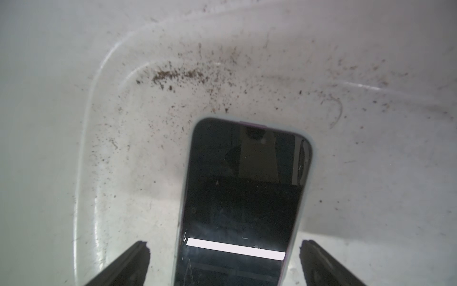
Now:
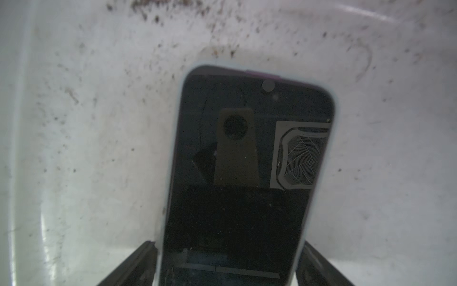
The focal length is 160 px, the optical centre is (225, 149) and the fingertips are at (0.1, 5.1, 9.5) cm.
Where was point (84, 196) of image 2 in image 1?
[121, 215]
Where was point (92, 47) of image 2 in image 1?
[127, 109]
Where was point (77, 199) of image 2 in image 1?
[116, 217]
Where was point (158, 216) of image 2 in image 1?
[173, 232]
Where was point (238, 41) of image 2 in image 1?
[231, 100]
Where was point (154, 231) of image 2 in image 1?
[171, 244]
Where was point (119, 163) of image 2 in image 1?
[145, 192]
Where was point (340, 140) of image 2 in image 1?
[319, 176]
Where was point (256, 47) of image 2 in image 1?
[245, 104]
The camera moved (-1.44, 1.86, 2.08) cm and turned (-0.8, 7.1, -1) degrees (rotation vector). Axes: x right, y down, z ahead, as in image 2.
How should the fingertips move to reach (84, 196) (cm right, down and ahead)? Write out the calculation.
In image 1: (121, 215)
Lens distortion: small, but non-square pixels can throw off triangulation
Depth by eye ≈ 9.2 cm
Right of the camera ≈ -8.1 cm
Down from the camera ≈ 2.5 cm
From the fingertips = (right, down, depth) - fingertips = (-8.1, 2.5, 9.2) - (0.1, 5.1, 9.5) = (-8.2, -2.6, -0.3) cm
Would closing now pinch that exact spot? no
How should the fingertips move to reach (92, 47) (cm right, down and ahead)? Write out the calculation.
In image 1: (127, 109)
Lens distortion: small
With the camera's turn undone = (127, 109) rotated by (0.8, -7.1, 1) degrees = (98, 101)
Parallax in y = 101 - 47 = 54 px
Pixels from centre = 101 - 149 = -48 px
Depth = (focal length · move down - pixels from centre · move ahead) / parallax = (160 · 1.86 - (-48) · 2.08) / 54 = (297.6 - (-99.84)) / 54 = 397.44 / 54 = 7.4 cm
Right of the camera ≈ -6.1 cm
Down from the camera ≈ -4.4 cm
From the fingertips = (right, down, depth) - fingertips = (-6.1, -4.4, 7.4) - (0.1, 5.1, 9.5) = (-6.2, -9.5, -2.1) cm
Would closing now pinch that exact spot? no
